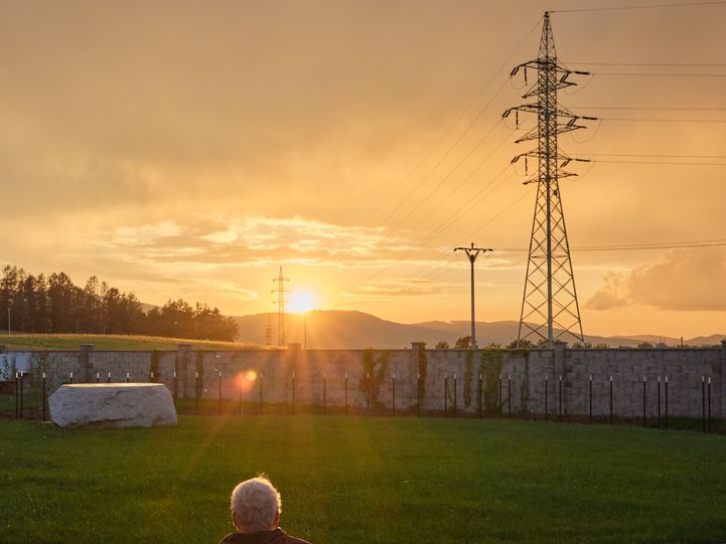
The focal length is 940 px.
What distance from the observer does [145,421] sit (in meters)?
20.9

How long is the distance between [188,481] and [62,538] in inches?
155

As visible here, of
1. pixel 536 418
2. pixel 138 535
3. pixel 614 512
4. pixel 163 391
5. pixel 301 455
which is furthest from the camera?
pixel 536 418

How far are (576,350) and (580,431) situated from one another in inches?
342

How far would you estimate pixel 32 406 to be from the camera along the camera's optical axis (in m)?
32.7

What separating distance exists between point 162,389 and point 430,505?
1150 centimetres

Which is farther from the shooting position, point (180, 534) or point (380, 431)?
point (380, 431)

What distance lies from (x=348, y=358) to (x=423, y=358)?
3040mm

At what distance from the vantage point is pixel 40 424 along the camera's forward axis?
74.1 feet

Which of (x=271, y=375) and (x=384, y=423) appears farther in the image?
(x=271, y=375)

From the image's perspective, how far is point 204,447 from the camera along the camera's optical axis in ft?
56.9

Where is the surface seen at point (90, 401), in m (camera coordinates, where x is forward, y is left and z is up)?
(20.69, 6.22, -2.97)

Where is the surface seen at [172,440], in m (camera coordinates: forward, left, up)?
(18.36, 3.83, -3.41)

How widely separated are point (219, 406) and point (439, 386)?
7.85 m

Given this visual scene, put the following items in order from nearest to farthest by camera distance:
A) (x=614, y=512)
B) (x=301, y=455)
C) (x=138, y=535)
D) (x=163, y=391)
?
(x=138, y=535) < (x=614, y=512) < (x=301, y=455) < (x=163, y=391)

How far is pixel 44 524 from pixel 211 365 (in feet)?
88.0

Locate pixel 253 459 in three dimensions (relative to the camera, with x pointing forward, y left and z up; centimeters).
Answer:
(1577, 189, -323)

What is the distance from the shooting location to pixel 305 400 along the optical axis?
34.7 m

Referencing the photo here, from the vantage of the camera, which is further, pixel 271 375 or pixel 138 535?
pixel 271 375

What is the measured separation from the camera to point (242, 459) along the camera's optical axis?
51.5 feet

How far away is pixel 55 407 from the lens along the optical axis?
2105 cm

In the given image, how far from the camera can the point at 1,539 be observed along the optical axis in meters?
9.04

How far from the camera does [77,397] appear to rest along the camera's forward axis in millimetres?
20755
